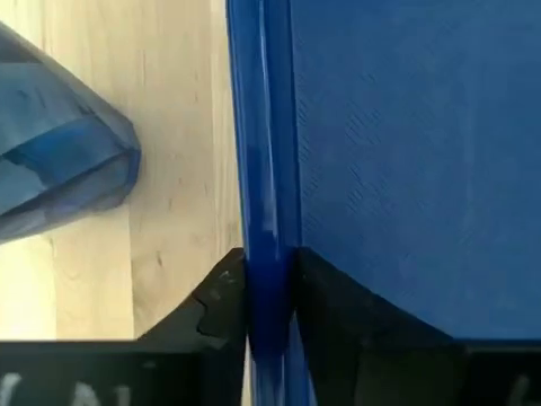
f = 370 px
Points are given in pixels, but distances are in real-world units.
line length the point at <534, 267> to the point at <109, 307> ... 0.204 metres.
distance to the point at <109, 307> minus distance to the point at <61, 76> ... 0.071 metres.
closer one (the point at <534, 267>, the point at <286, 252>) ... The point at <286, 252>.
